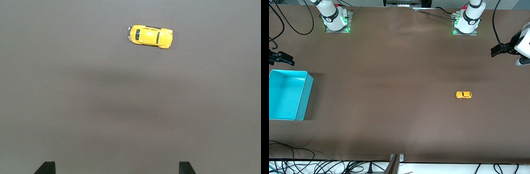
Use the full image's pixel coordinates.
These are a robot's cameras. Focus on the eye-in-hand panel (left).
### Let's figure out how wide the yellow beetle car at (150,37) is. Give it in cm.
4.6 centimetres

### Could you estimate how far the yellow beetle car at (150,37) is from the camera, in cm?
50.5 centimetres

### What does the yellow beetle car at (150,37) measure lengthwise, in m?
0.110 metres

